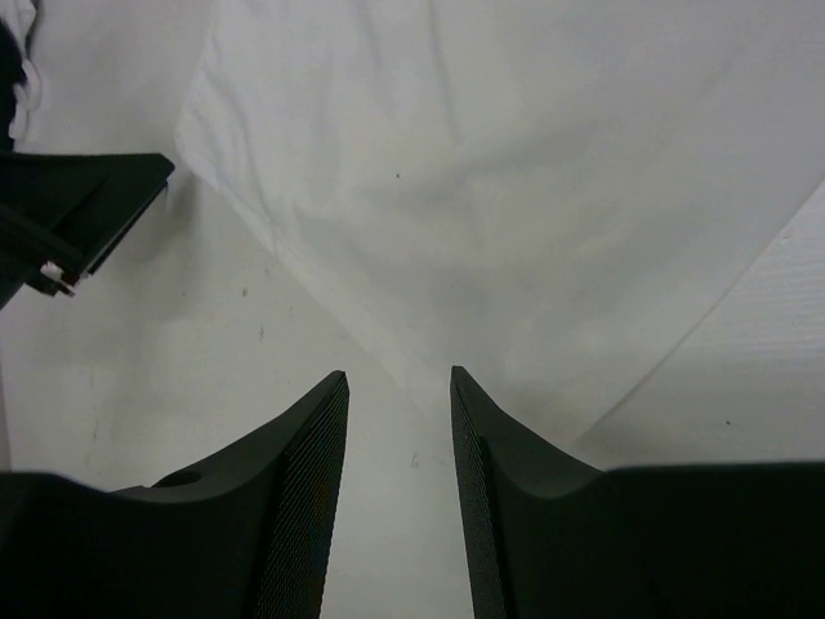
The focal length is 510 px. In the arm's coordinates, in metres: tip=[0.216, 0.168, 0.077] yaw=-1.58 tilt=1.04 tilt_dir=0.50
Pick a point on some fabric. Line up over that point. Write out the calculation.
Fabric: pixel (522, 190)
Spot straight below the gripper: (500, 360)
Offset right in the image ~ 0.011 m
Offset up in the image ~ 0.062 m
Image right, in the arm's axes = (cos(yaw), sin(yaw)) = (cos(-1.58), sin(-1.58)) = (-0.009, -1.000)
Image up, in the arm's axes = (-sin(yaw), cos(yaw)) = (1.000, -0.009)
Move = offset right * image right + offset up * image up = 0.011 * (-0.009, -1.000) + 0.062 * (1.000, -0.009) = (0.062, -0.012) m
Goal = tip + move = (0.216, 0.168) + (0.062, -0.012) = (0.278, 0.156) m
Distance to move = sqrt(0.062**2 + (-0.012)**2) = 0.063 m
Lined up before moving (within 0.02 m)? 0.063 >= 0.02, so no
